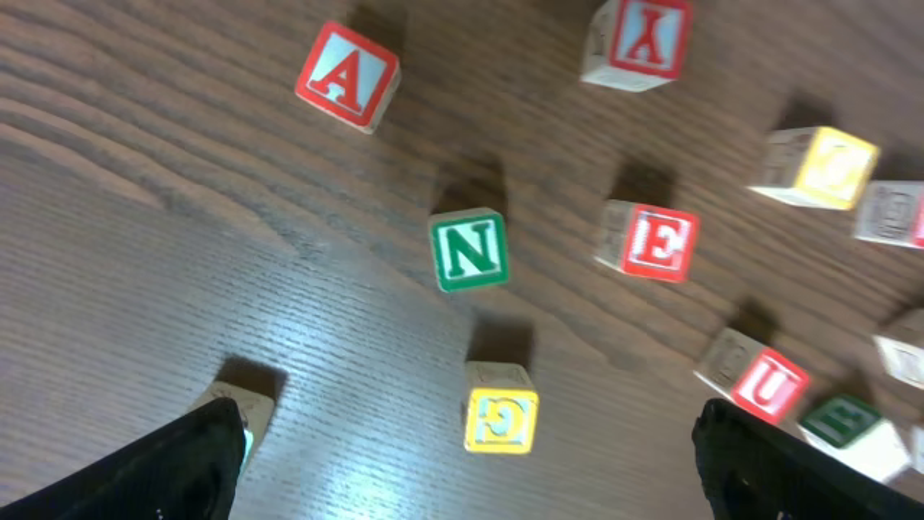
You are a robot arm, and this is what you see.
between the green-edged block at x=467, y=231 and the yellow block at x=839, y=161, the one closer to the fingertips is the green-edged block.
The vertical direction in the picture that takes the yellow-faced cube at x=501, y=413 to the green-edged block at x=467, y=231 is up.
For the yellow-faced cube at x=501, y=413 to get to the yellow block at x=839, y=161, it must be dragged across the image to the right.
